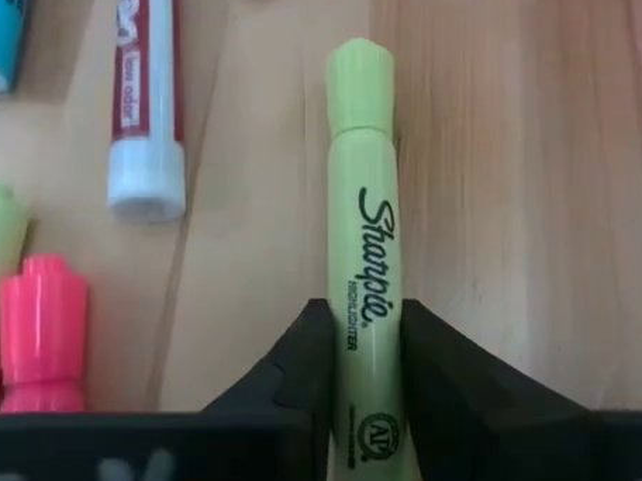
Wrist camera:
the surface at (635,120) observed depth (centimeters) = 12.2
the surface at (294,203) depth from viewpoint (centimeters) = 11.9
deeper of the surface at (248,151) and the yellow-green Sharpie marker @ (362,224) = surface at (248,151)
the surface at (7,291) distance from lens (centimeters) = 10.1
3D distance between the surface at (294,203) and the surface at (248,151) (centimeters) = 2.0
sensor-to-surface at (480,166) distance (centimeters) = 12.0
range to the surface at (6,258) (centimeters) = 11.3
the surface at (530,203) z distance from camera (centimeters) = 11.7
